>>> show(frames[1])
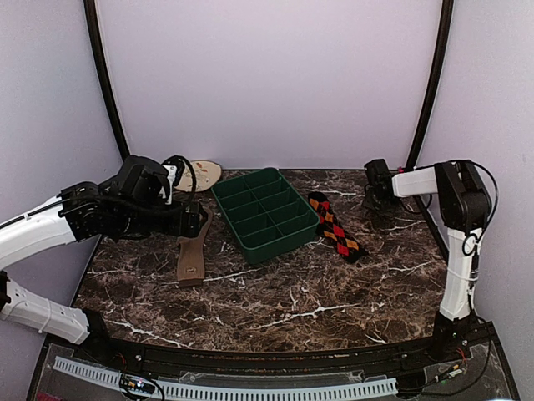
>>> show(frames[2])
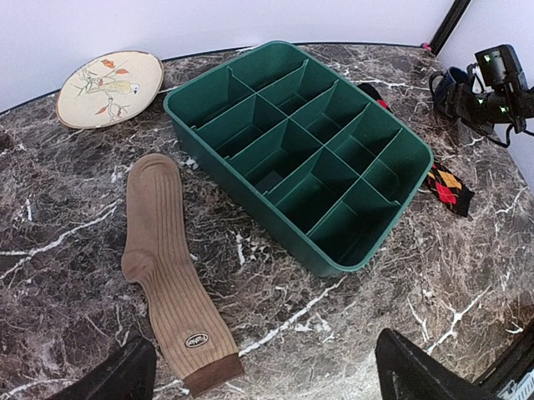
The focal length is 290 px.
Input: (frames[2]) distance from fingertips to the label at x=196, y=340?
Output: roughly 23.0 cm
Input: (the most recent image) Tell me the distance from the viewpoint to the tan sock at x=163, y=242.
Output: Roughly 33.3 cm.
